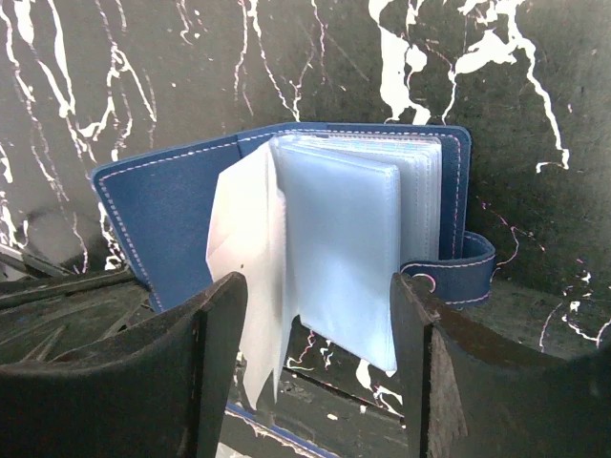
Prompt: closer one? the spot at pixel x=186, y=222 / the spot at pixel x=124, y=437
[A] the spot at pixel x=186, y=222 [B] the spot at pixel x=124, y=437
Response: B

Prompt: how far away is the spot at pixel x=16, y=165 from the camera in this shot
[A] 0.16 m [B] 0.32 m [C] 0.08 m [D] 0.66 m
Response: B

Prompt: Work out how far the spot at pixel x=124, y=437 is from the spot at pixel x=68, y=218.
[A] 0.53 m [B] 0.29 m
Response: B

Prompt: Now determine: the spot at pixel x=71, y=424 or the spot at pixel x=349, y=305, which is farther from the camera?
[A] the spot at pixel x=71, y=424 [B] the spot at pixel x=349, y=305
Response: B

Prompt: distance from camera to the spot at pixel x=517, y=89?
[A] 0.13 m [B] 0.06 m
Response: A

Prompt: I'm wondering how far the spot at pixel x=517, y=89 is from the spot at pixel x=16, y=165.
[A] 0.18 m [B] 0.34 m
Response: B

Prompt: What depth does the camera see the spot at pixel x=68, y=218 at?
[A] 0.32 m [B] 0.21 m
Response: A

